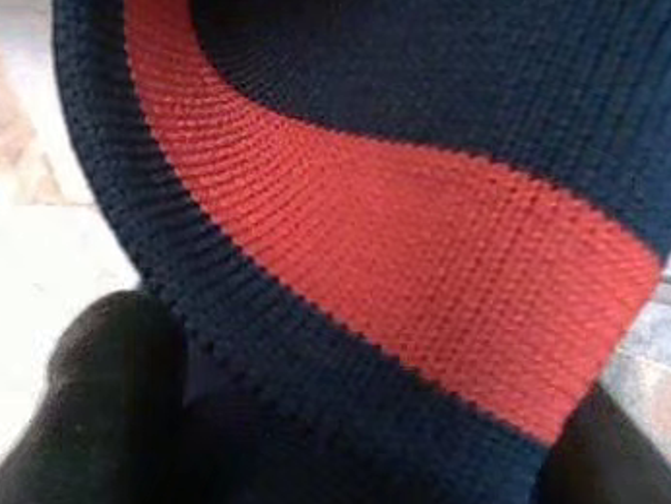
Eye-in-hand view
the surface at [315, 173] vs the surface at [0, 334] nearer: The surface at [315, 173]
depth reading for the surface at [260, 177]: 66mm
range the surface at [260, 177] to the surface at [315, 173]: 5mm
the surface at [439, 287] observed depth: 59mm
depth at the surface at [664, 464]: 71mm
